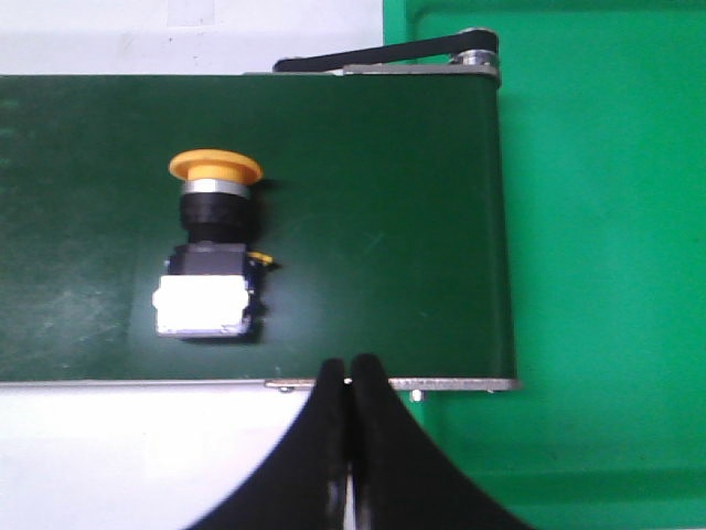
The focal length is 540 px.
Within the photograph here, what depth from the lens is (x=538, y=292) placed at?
31.7 centimetres

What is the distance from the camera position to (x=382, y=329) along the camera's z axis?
0.797ft

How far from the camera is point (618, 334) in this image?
311 millimetres

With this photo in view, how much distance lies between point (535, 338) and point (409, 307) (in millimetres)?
104

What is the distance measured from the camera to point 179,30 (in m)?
0.356

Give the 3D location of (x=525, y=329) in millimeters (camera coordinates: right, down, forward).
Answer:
(100, 44, 311)

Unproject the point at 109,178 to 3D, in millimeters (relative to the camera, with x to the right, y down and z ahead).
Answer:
(-112, -35, 257)

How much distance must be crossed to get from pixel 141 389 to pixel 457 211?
7.70 inches

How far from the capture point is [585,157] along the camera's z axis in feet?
1.116

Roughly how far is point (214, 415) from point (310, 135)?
16.0cm

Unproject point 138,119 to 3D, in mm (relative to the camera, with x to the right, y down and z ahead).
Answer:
(-102, -64, 264)

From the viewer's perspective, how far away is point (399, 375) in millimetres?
238

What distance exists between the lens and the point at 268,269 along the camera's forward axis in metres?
0.249

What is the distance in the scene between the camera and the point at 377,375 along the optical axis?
0.102m

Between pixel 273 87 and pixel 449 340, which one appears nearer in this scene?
pixel 449 340

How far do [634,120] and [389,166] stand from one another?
188 millimetres

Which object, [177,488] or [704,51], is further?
[704,51]

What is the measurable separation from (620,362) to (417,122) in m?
0.177

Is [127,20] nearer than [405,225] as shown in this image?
No

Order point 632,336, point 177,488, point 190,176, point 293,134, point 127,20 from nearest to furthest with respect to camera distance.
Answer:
point 190,176
point 293,134
point 177,488
point 632,336
point 127,20

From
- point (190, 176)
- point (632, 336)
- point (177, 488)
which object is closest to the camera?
point (190, 176)

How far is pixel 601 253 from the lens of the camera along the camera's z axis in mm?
324

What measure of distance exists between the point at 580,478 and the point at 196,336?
0.211 meters
